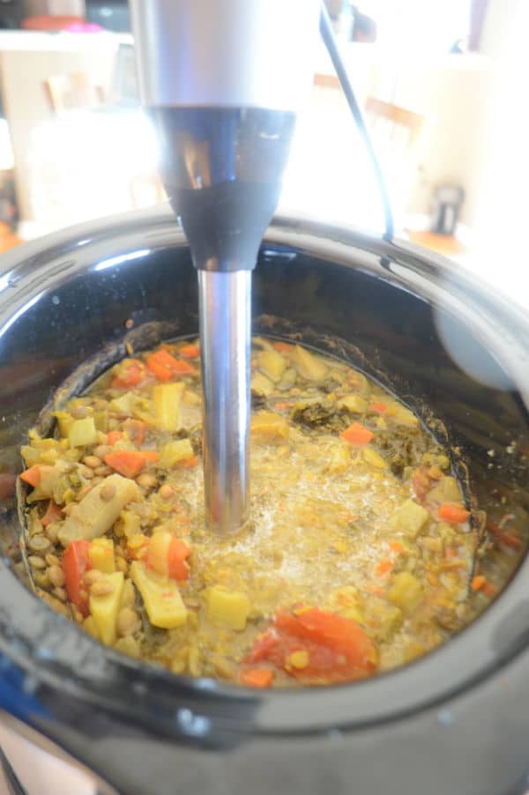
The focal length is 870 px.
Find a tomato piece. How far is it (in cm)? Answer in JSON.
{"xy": [317, 646], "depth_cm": 42.9}
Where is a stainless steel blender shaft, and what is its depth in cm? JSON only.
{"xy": [225, 394], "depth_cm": 44.0}
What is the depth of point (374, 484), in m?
0.53
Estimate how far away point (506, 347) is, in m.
0.49
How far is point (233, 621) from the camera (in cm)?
44.5
